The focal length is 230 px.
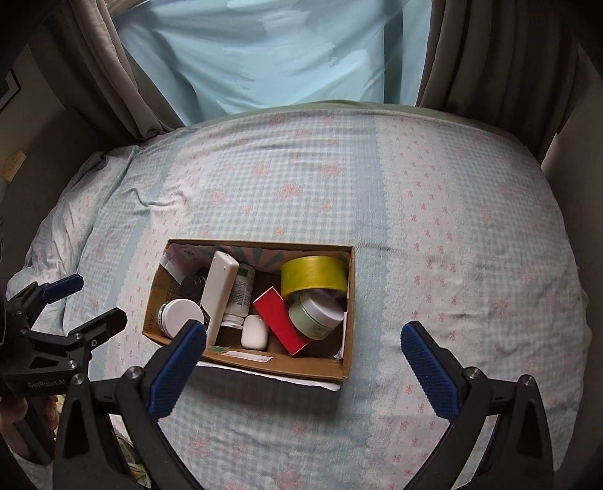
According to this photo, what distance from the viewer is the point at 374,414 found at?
0.900 ft

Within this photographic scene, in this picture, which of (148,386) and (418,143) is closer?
(148,386)

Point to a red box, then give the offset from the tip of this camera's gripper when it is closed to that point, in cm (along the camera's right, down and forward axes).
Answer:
[280, 320], offset (-2.7, 5.8, 19.8)

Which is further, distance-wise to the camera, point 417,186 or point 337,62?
point 337,62

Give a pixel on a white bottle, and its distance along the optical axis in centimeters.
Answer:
(241, 292), 36.4 centimeters

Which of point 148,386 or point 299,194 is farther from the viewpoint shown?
point 299,194

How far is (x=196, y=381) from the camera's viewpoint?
12.97 inches

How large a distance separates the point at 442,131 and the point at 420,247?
41.6cm

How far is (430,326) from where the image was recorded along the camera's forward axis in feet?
1.047

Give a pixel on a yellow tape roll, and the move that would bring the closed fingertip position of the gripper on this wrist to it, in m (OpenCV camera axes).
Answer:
[314, 277], offset (0.020, -0.010, 0.165)

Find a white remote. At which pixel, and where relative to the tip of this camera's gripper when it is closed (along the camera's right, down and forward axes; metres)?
(221,294), offset (-0.122, 0.023, 0.212)

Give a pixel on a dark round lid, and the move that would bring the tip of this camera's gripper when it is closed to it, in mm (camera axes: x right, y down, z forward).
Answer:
(192, 286), offset (-186, 15, 240)

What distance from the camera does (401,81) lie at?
650 millimetres

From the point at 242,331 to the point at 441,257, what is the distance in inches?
14.77

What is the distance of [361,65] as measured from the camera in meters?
0.630

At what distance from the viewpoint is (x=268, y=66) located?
26.92 inches

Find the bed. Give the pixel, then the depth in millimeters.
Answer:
[452, 225], 389 millimeters

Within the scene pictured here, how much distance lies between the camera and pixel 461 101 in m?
0.480

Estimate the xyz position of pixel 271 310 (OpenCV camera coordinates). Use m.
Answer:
(-0.040, 0.080, 0.335)

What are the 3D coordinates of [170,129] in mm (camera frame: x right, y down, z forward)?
(-542, -537, 757)

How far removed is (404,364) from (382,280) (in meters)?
0.144

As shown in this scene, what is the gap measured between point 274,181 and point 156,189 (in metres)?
0.370

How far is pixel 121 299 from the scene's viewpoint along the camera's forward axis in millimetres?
422
